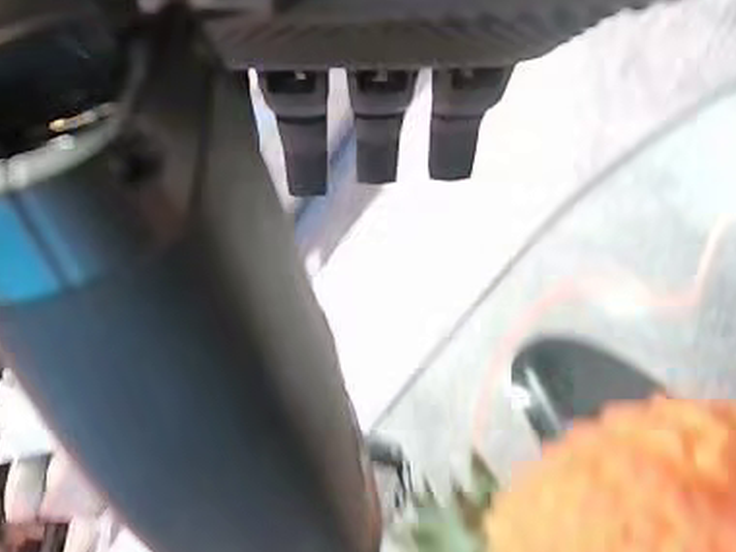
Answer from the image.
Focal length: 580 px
How far from the camera would you say the point at (47,171) is, in millimeters? Format: JSON
Answer: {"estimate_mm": 40}
How far apart, point to point, are the point at (206,543) and the point at (194,527), in millimeters? Format: JSON
Answer: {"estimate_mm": 3}
Which is the more faraway one, the point at (194,527) or the point at (572,367)? Format: JSON
Answer: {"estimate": "point at (572,367)"}
Distance of the point at (448,33) from the lens, in millimeters? Format: JSON
Answer: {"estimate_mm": 69}
Compute the depth of the point at (223,487) in camera coordinates. Give it in millimeters. Format: JSON
Answer: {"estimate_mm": 59}
How long would a straight line from the point at (223,487) to the point at (572,367) be, in millimeters? Format: JSON
Answer: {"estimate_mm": 308}
Range to the point at (318,310), in millimeters? Format: JSON
Answer: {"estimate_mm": 74}
